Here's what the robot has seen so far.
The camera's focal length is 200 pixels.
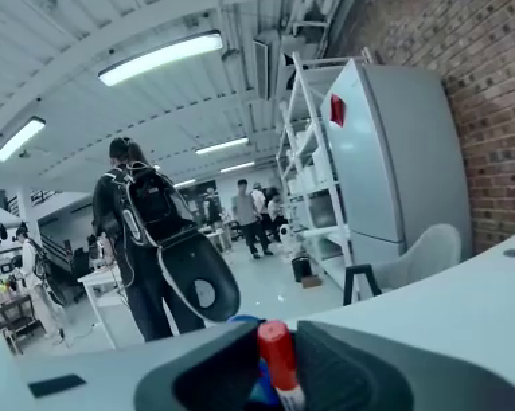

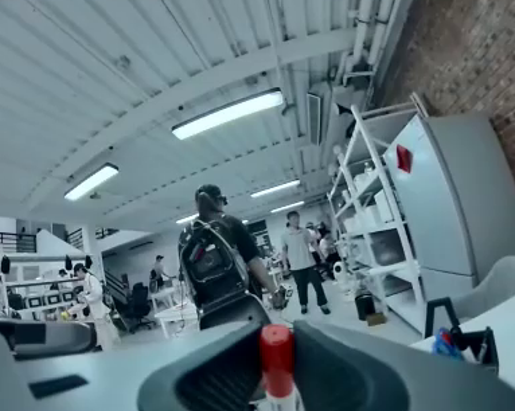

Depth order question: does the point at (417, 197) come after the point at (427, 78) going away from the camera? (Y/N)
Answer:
N.
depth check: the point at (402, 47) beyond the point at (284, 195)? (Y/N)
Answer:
N.
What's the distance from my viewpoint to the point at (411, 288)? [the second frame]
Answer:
183 centimeters.
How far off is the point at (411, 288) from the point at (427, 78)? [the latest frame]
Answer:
Roughly 216 centimeters.
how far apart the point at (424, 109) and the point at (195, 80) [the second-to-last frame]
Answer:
~285 centimeters
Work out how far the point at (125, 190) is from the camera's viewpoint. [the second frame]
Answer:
Its depth is about 377 centimeters.
